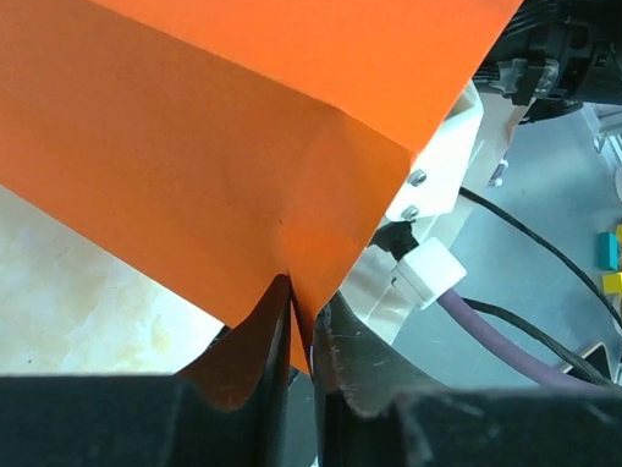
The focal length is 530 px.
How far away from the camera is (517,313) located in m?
0.590

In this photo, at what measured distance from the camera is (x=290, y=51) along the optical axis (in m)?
0.104

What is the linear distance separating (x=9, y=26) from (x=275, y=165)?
0.084m

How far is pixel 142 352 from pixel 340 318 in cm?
24.2

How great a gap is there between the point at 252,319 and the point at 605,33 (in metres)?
0.166

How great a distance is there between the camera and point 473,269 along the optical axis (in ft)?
1.789

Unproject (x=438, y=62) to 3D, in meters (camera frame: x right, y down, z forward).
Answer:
(0.025, -0.034, 0.104)

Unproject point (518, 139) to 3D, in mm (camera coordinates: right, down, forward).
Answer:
(252, -114, 640)

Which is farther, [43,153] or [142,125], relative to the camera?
[43,153]

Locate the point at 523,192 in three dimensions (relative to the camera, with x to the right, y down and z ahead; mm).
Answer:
(253, -49, 633)

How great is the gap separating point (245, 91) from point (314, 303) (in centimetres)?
4.8

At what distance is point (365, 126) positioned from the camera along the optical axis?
3.89 inches

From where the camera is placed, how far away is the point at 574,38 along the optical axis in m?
0.196

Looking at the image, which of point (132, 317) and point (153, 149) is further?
point (132, 317)

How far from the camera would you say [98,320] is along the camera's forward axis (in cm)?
30.4

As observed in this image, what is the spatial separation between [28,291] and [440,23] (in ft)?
0.854

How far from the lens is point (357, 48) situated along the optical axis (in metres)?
0.105

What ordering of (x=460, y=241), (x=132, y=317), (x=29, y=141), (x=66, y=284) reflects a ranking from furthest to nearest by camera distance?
(x=460, y=241)
(x=132, y=317)
(x=66, y=284)
(x=29, y=141)

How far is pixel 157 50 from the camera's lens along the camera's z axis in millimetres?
112

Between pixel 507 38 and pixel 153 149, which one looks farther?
pixel 507 38

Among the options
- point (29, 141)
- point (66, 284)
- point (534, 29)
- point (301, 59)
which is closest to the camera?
point (301, 59)

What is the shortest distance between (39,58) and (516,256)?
1.846 feet

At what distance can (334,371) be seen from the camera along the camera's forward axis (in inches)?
3.21
